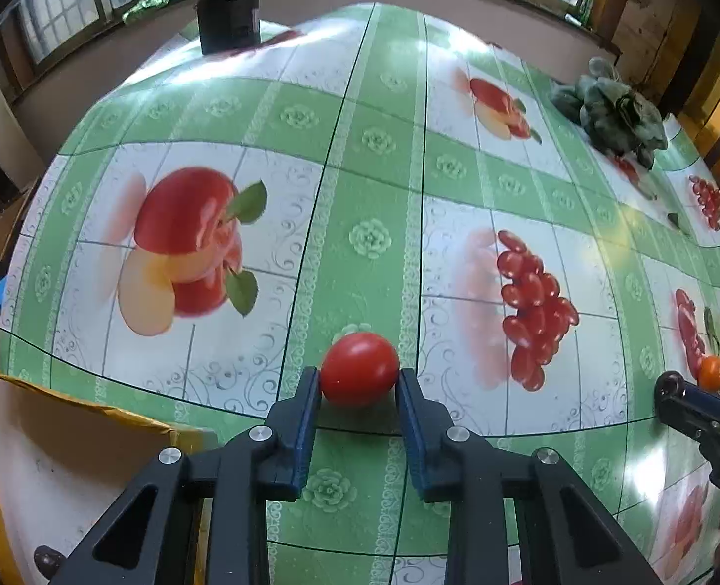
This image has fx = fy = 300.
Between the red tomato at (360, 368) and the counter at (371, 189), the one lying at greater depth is the counter.
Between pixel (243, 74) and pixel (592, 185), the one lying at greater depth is pixel (592, 185).
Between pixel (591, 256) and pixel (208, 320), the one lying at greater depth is pixel (591, 256).
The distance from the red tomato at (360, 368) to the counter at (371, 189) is 104 mm.
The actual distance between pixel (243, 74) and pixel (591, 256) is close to 270 mm.
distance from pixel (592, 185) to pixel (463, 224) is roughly 170 mm
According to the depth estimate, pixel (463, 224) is 170 mm from the camera.
